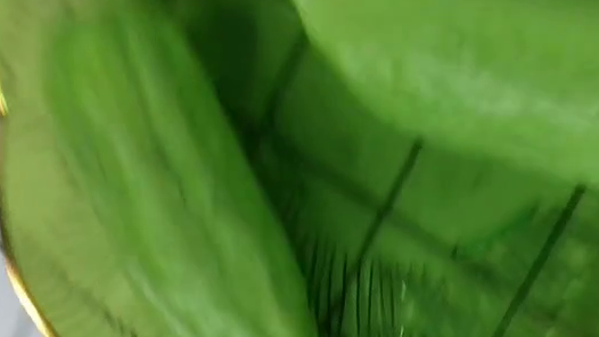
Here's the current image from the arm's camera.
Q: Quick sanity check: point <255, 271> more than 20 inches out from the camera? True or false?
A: False.
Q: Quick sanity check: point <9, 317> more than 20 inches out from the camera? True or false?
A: False.
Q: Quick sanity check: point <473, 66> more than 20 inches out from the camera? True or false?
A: False.
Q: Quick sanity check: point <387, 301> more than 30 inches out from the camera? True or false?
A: False.
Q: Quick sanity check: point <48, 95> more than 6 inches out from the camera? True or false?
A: True.
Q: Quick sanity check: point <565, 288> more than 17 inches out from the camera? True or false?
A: False.
